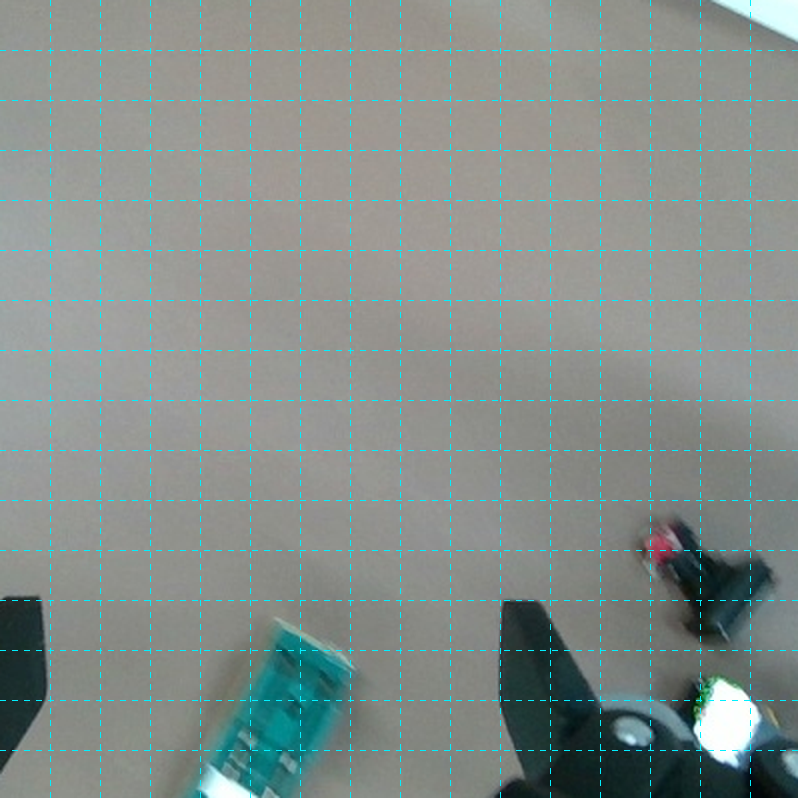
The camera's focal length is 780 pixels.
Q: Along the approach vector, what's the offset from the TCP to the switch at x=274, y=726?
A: Around 19 centimetres to go.
